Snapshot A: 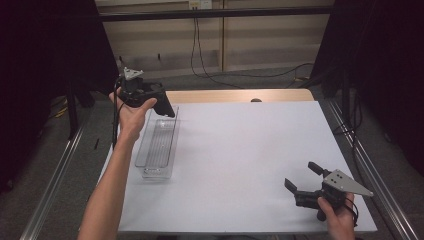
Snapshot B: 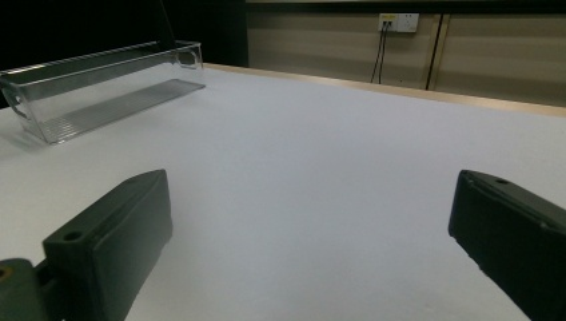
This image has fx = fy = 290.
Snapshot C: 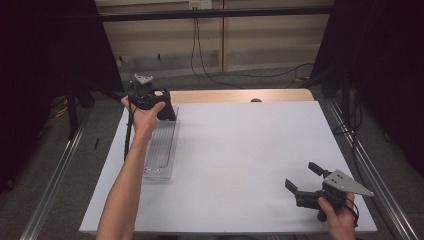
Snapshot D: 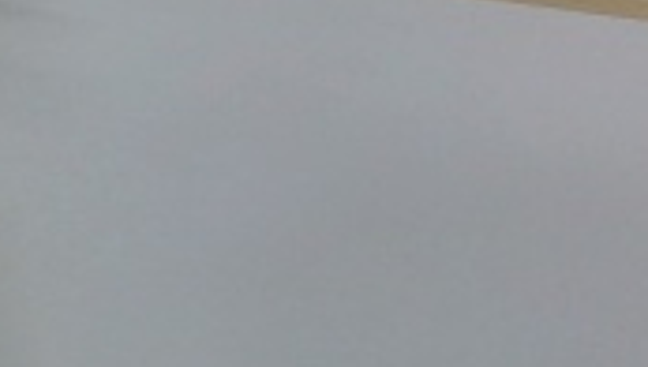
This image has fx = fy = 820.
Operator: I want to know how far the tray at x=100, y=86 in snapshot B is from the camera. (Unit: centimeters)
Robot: Approx. 36.7 cm.
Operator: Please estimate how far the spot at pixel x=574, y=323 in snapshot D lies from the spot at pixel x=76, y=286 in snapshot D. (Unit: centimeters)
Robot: Approx. 14.5 cm.
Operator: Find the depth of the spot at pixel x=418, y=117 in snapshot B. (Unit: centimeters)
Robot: Approx. 35.8 cm.
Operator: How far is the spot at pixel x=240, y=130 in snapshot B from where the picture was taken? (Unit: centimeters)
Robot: Approx. 35.8 cm.
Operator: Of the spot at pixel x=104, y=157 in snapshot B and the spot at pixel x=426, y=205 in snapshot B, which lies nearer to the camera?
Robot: The spot at pixel x=426, y=205 in snapshot B.
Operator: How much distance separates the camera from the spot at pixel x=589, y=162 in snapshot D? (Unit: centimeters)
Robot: Approx. 30.8 cm.
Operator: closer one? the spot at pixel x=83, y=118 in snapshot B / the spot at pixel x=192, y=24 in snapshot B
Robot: The spot at pixel x=83, y=118 in snapshot B.
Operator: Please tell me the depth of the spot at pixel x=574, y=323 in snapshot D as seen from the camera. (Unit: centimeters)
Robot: Approx. 23.3 cm.
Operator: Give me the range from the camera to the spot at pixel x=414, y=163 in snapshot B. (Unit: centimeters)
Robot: Approx. 27.5 cm.
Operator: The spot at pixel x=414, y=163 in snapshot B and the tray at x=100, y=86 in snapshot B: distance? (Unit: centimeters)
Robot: Approx. 38.1 cm.
